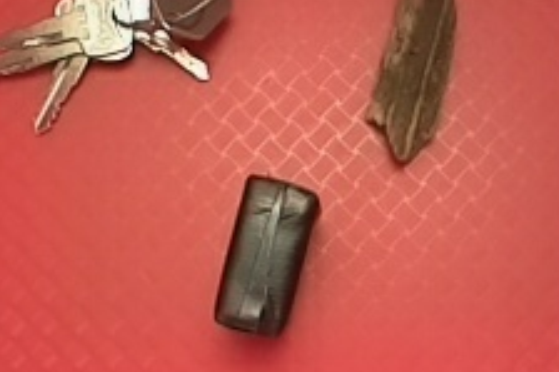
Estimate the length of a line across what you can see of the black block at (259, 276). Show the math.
Real size ≈ 5.0 cm
Opposite edges: (245, 330), (286, 183)
Apparent size = sqrt((286 - 245)^2 + (330 - 183)^2) = 153 px
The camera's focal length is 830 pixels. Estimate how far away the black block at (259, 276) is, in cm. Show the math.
Depth = focal length * real size / apparent size = 830 * 5.0 / 153 = 27.1 cm
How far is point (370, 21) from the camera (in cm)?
31.0
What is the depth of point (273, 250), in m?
0.271
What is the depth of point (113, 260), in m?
0.303
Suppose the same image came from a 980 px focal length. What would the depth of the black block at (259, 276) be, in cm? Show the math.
Depth = focal length * real size / apparent size = 980 * 5.0 / 153 = 32.0 cm
